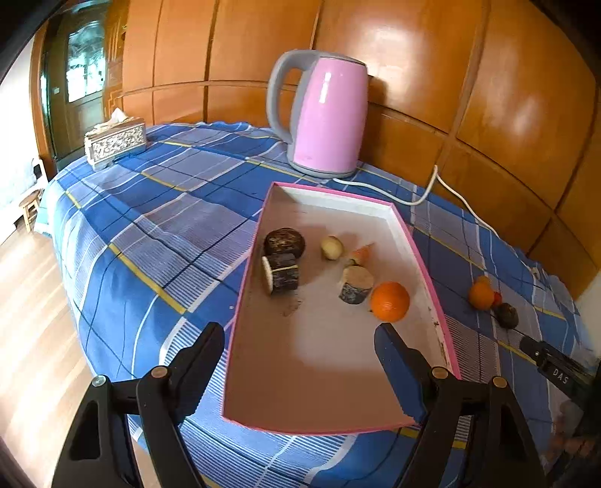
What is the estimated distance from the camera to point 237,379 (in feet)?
0.497

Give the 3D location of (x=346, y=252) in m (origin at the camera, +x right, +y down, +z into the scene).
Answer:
(0.057, -0.011, 0.269)

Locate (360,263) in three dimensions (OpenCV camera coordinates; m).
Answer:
(0.065, 0.002, 0.236)

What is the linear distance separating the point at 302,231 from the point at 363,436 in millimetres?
233

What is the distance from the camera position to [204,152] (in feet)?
1.477

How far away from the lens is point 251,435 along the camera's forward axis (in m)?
0.144

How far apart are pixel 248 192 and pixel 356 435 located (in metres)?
0.340

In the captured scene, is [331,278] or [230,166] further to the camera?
[230,166]

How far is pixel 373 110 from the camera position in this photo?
444 millimetres

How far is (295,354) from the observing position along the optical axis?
17.4 cm

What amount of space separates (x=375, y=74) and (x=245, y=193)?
1.384 ft

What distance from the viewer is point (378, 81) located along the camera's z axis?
1.281 feet

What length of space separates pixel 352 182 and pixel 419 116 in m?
0.260

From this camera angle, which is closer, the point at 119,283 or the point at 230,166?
the point at 119,283

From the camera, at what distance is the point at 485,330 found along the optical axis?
8.76 inches

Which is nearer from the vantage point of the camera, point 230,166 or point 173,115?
point 230,166

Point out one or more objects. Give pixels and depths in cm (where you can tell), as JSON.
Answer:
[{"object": "small pale fruit", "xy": [331, 247], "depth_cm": 24.3}, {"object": "pink-rimmed tray", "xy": [421, 255]}, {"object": "kettle", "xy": [323, 113], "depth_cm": 33.1}, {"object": "orange", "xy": [390, 301], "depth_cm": 18.8}]

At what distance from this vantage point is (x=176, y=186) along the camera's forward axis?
13.34 inches
